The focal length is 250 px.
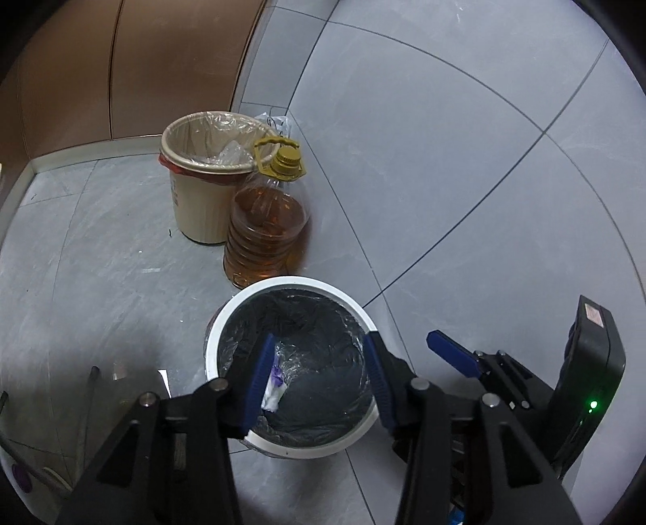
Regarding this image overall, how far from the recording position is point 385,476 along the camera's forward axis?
353 mm

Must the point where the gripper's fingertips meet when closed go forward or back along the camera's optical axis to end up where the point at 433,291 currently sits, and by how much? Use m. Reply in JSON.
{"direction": "forward", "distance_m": 0.139}

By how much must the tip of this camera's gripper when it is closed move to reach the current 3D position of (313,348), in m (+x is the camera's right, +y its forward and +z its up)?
(-0.013, 0.327, -0.110)

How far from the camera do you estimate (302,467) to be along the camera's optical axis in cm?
41.1

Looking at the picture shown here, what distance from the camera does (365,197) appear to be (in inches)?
14.31

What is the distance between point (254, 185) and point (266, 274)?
196 mm

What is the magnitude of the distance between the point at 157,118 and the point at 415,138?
829 millimetres

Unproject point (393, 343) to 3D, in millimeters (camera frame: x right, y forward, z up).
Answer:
(105, 335, -102)

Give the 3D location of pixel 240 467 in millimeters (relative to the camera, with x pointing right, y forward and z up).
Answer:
(-162, 369, -395)

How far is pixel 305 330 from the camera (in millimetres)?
437

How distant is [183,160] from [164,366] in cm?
41.4

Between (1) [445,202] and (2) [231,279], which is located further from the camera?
(2) [231,279]

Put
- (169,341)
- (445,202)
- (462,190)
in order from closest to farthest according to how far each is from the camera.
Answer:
(462,190), (445,202), (169,341)

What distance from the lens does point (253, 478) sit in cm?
36.3

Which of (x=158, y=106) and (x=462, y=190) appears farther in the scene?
(x=158, y=106)

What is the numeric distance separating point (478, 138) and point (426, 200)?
0.100 metres

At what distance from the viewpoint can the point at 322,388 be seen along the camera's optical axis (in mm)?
412

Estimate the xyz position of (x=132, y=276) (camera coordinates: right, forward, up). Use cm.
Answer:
(-46.1, 48.4, -1.1)

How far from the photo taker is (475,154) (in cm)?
19.7

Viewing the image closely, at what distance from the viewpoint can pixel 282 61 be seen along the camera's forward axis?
46.4 cm

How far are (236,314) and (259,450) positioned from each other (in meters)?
0.171

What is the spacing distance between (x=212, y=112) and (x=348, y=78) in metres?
0.353

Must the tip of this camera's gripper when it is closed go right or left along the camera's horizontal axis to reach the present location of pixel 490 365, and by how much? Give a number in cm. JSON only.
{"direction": "right", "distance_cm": 13.0}

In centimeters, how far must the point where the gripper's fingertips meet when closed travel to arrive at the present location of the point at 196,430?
8.5

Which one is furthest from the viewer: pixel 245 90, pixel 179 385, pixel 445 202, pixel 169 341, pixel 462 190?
pixel 245 90

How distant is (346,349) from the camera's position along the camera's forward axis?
38.9cm

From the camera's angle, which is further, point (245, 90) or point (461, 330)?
point (245, 90)
